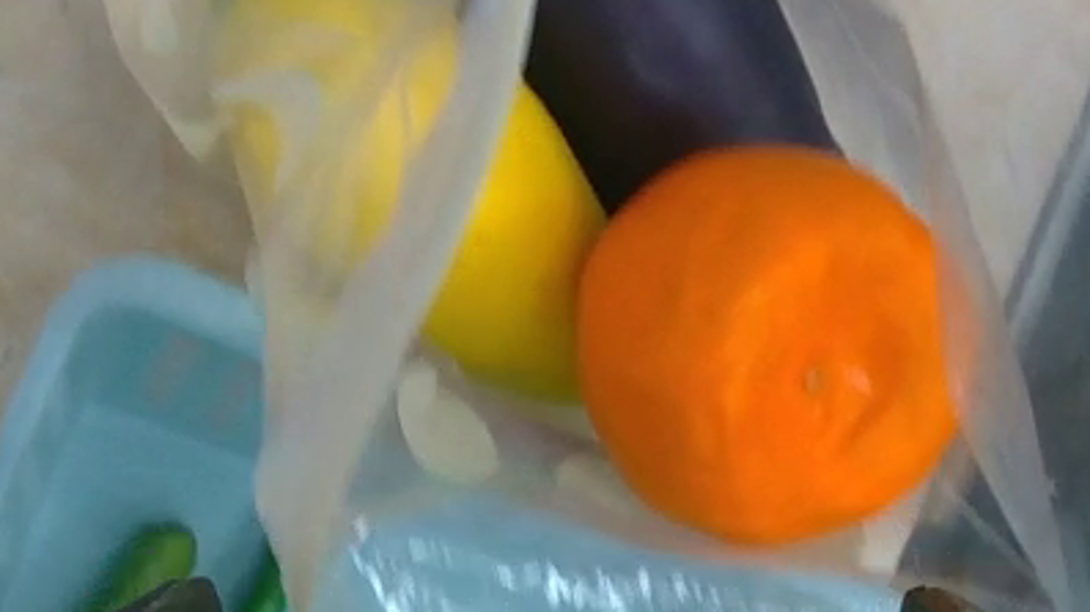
Which way, right or left, should you tell someone standing in front of the camera and facing it to turn so the orange seen at 759,303 is straight ahead? -> left
If the yellow oval fruit seen at 339,42 slid into the orange seen at 759,303, which way would the orange seen at 759,303 get knocked from the camera's view, right or left? -> right
Is the yellow oval fruit seen at 339,42 closer to the right or left edge of the photo? -> left
If a level laser beam moves upward across the image from its bottom, which of the orange seen at 759,303 or the yellow oval fruit seen at 339,42 does it cross first? -> the orange
